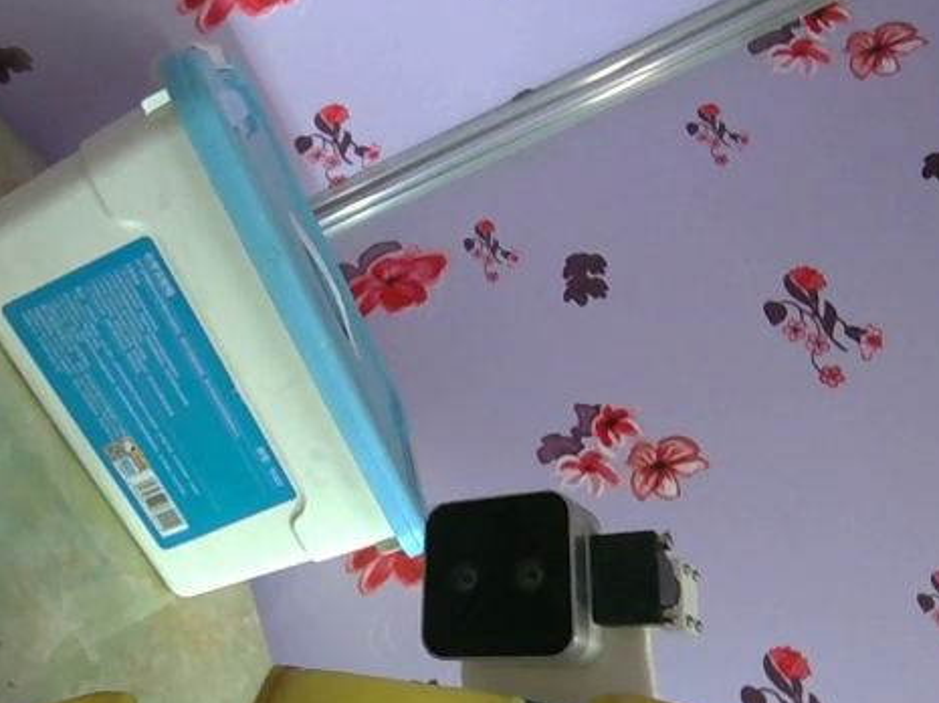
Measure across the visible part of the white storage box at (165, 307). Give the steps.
Real size ≈ 28.1 cm
Opposite edges: (86, 143), (289, 565)
Size in pixels = √((289 − 86)² + (565 − 143)²) = 468 px
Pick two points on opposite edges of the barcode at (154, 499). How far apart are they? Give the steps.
Real size ≈ 5.7 cm
Opposite edges: (129, 460), (176, 533)
Size in pixels = √((176 − 129)² + (533 − 460)²) = 87 px
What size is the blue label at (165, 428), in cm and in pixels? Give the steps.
Real size ≈ 17.9 cm
Opposite edges: (75, 271), (221, 526)
Size in pixels = √((221 − 75)² + (526 − 271)²) = 294 px
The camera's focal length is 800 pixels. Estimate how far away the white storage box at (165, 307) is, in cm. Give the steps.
Distance = focal length × real size / size in pixels = 800 × 28.1 / 468 = 48.0 cm
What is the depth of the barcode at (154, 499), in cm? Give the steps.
Distance = focal length × real size / size in pixels = 800 × 5.7 / 87 = 52.4 cm
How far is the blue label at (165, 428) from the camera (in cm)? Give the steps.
Distance = focal length × real size / size in pixels = 800 × 17.9 / 294 = 48.7 cm
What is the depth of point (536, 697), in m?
0.194
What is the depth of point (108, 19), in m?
0.582
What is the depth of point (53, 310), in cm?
45.0
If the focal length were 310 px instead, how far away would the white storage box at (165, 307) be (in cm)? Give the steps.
Distance = focal length × real size / size in pixels = 310 × 28.1 / 468 = 18.6 cm
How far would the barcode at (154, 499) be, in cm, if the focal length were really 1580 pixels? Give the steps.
Distance = focal length × real size / size in pixels = 1580 × 5.7 / 87 = 103.5 cm
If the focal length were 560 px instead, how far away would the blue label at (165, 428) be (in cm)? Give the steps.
Distance = focal length × real size / size in pixels = 560 × 17.9 / 294 = 34.1 cm
